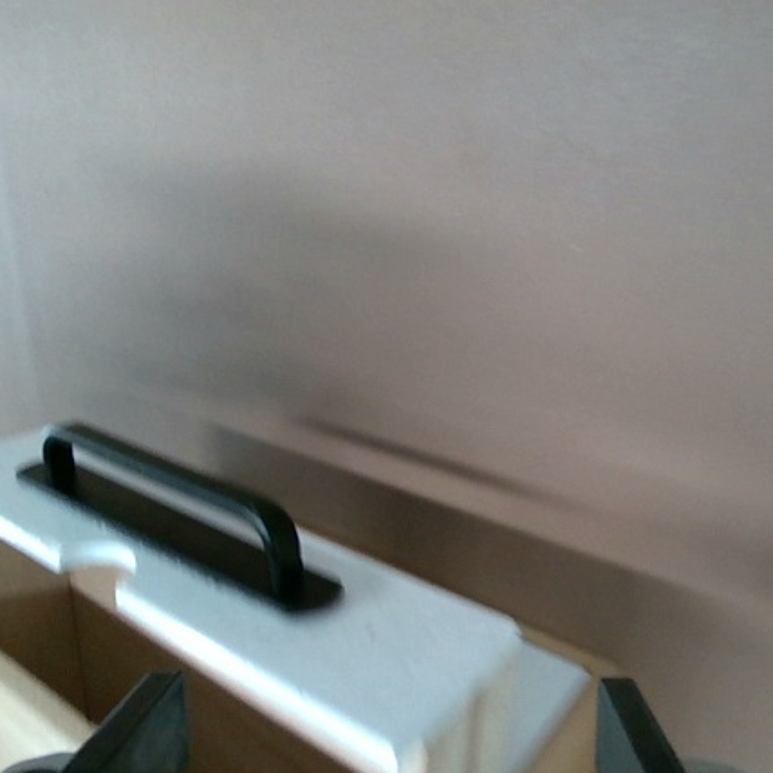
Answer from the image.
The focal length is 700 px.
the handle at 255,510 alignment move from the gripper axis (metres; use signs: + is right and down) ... -0.06, -0.02
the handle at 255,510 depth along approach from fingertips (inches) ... 4
